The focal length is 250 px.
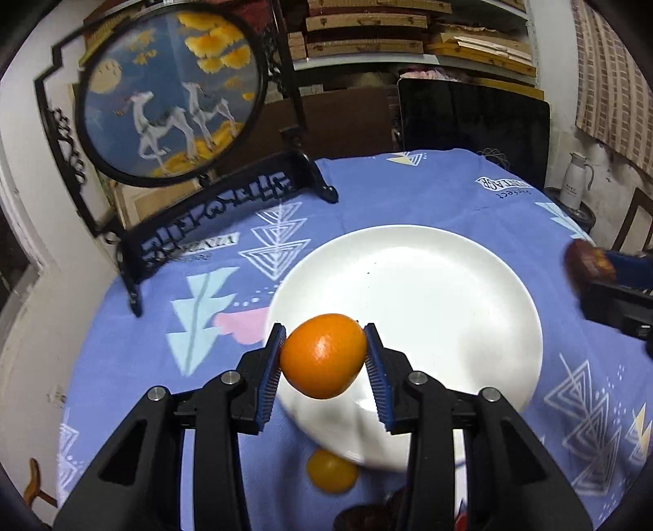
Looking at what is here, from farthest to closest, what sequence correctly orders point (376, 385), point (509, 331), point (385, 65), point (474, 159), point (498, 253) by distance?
point (385, 65) > point (474, 159) > point (498, 253) > point (509, 331) > point (376, 385)

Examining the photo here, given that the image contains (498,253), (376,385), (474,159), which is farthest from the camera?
(474,159)

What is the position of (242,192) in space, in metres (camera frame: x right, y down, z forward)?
(-0.137, -0.130, 0.398)

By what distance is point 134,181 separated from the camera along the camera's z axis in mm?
273

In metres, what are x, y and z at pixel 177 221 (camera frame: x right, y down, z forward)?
(-0.234, -0.075, 0.348)

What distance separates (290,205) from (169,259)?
0.779 ft

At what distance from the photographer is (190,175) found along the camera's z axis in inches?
12.85

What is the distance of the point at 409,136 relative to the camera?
949 millimetres

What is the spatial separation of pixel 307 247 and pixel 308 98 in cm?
88.9

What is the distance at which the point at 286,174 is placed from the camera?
433mm

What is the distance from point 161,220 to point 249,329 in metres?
0.238

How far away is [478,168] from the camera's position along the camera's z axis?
0.451m

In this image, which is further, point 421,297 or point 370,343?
point 421,297

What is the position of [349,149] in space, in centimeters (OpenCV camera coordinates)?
(12.1, -53.9, 104.0)

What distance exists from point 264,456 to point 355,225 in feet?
1.027

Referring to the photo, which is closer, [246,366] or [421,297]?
[246,366]

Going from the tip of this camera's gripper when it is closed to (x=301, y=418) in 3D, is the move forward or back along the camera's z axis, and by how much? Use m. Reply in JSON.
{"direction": "forward", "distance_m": 0.019}

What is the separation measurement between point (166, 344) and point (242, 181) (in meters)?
0.279

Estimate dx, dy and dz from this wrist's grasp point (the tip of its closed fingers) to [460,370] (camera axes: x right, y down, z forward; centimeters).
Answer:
(11.8, 5.3, 5.0)

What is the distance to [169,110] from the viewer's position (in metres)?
0.255

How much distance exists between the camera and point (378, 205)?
1.302ft

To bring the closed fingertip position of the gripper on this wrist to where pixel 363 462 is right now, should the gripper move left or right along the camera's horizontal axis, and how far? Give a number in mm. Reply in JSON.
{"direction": "right", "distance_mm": 25}

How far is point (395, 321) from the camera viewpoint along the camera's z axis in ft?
0.755

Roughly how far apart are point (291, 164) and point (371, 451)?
0.438m

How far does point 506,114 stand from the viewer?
2.651 ft

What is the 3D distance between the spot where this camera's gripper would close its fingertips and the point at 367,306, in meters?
0.125

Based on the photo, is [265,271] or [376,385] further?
[265,271]
